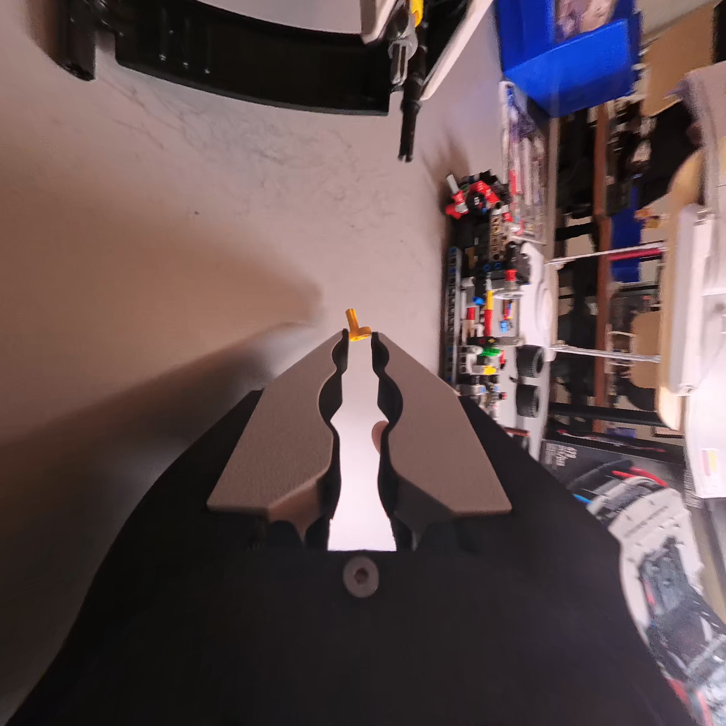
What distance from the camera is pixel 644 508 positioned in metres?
0.409

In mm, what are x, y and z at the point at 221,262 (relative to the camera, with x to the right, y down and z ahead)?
(-55, -39, 119)

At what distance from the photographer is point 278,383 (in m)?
0.099

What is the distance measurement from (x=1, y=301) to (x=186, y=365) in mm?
47

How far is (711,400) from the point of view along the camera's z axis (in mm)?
357

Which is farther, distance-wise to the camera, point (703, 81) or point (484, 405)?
point (703, 81)

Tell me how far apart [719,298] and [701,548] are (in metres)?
0.297

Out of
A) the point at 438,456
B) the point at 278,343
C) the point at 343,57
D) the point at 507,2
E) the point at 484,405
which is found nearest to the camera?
the point at 438,456

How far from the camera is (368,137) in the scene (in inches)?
7.09

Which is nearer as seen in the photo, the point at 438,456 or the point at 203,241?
the point at 438,456

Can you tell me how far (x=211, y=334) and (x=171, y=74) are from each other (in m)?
0.079

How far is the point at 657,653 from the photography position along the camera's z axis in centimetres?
35.2

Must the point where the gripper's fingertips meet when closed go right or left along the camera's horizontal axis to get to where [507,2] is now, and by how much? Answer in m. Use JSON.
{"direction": "right", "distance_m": 0.145}

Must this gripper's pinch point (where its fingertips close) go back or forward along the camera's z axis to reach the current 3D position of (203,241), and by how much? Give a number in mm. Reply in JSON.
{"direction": "back", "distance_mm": 38}

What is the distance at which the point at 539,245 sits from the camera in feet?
1.573

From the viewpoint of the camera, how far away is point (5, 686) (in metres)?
0.081

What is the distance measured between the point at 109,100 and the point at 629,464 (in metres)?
0.618

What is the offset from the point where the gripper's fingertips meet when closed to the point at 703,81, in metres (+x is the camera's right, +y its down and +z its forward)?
(0.354, -0.278, 0.164)

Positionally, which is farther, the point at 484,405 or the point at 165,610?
the point at 484,405

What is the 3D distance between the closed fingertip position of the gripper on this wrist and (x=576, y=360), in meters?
1.750

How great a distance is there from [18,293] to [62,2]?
82mm

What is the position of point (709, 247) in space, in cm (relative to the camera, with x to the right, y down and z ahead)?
(35.9, -12.0, 31.6)

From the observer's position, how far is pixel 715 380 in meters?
0.350

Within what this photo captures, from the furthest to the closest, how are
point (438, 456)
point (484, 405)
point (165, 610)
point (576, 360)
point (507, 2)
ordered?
point (576, 360) > point (507, 2) > point (484, 405) > point (438, 456) > point (165, 610)

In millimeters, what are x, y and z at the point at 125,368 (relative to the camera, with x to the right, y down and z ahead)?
(-76, 2, 98)

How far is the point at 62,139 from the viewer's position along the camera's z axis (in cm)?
8.6

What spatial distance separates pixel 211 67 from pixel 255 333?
0.282ft
